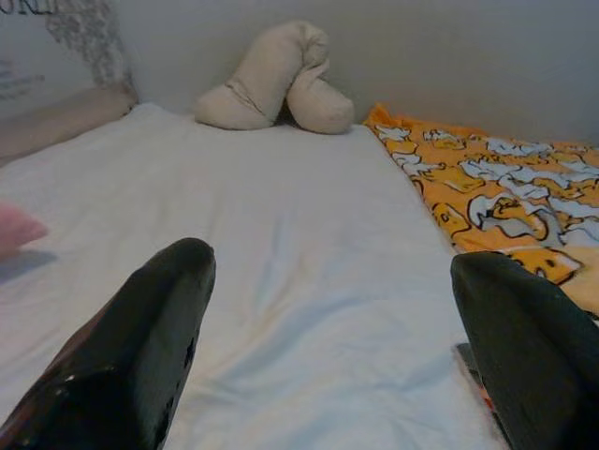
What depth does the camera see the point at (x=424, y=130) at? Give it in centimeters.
117.9 centimeters.
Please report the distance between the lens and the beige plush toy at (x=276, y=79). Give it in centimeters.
106.4 centimeters.
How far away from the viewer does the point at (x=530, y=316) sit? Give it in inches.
2.7 inches.
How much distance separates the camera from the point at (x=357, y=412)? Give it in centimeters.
31.2 centimeters.
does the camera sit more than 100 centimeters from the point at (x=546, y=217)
No.
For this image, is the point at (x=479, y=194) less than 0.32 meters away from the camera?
No.
